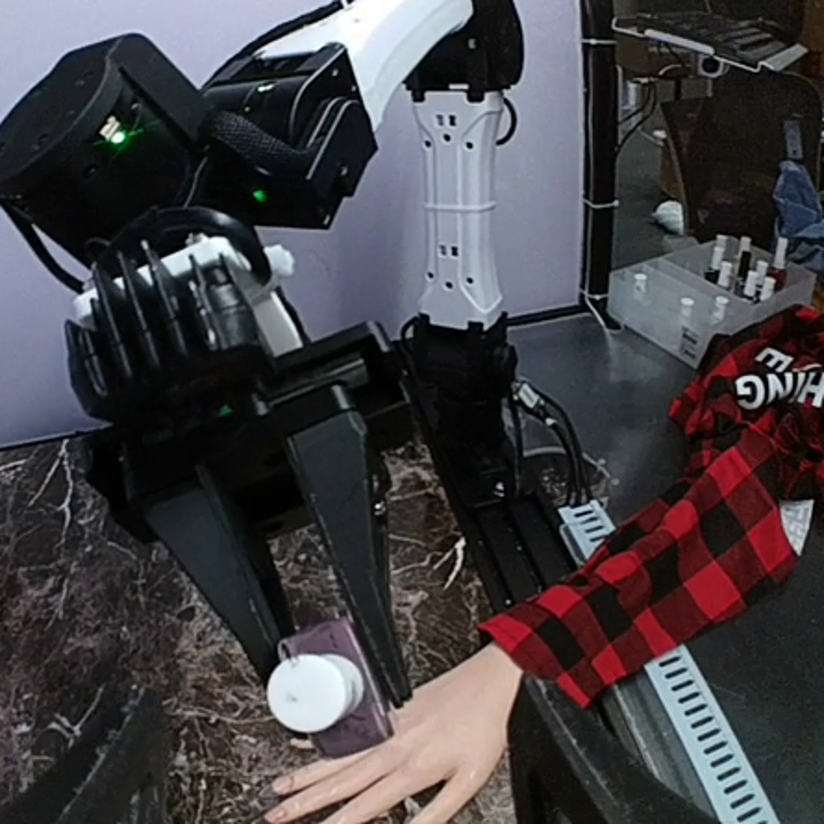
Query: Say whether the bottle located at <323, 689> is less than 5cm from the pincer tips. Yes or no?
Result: yes
